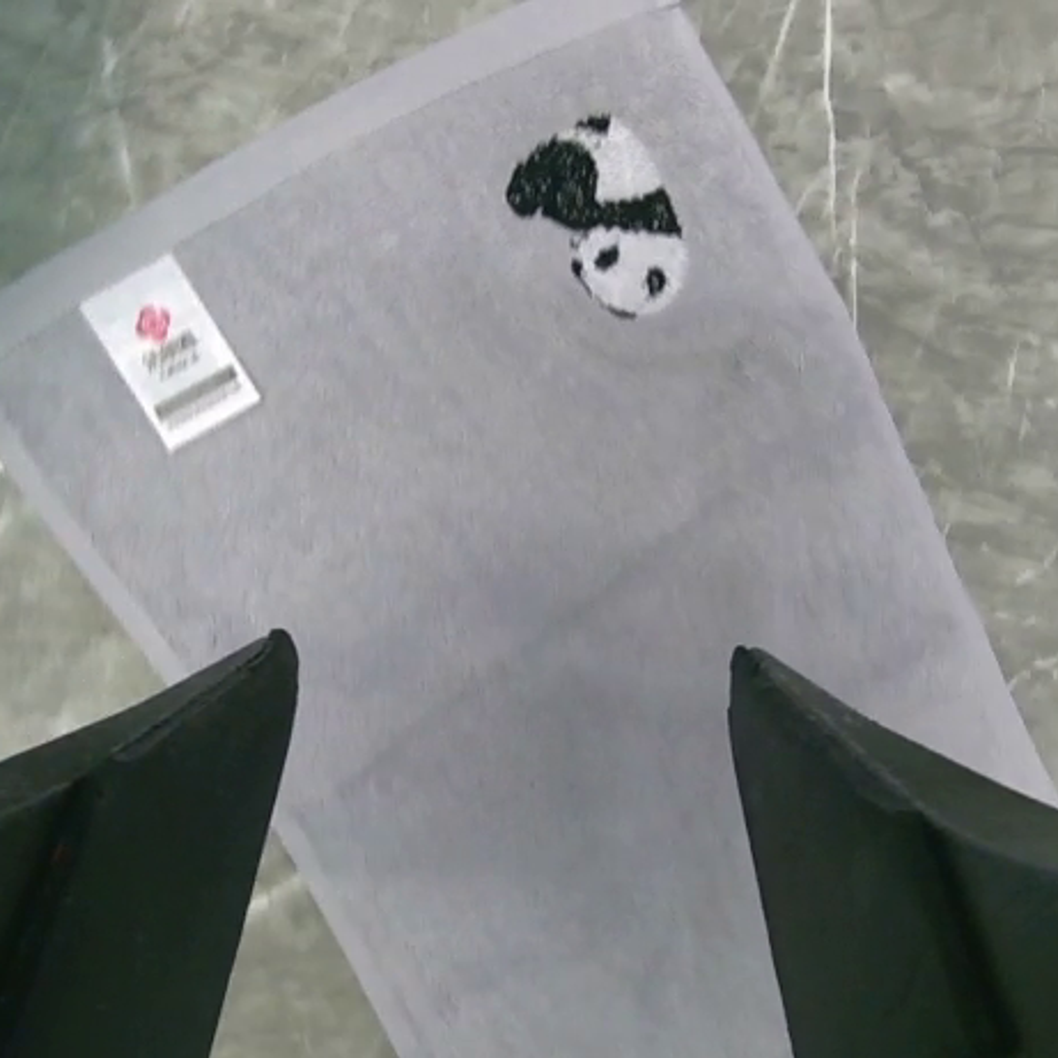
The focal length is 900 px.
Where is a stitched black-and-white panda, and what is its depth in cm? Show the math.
Pixel: (590, 182)
Edges: (547, 143), (678, 287)
Span in pixels = √((678 − 547)² + (287 − 143)²) = 195 px
Physical span ≈ 6.2 cm
Distance = focal length × physical span ÷ span in pixels = 900 × 6.2 ÷ 195 = 28.6 cm
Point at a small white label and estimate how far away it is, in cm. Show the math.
Pixel: (173, 356)
Edges: (126, 281), (216, 426)
Span in pixels = √((216 − 126)² + (426 − 281)²) = 171 px
Physical span ≈ 4.8 cm
Distance = focal length × physical span ÷ span in pixels = 900 × 4.8 ÷ 171 = 25.3 cm
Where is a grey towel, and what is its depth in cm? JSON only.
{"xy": [506, 414], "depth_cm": 28.2}
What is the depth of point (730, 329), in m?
0.298
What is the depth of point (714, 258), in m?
0.296
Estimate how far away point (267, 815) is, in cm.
13.7
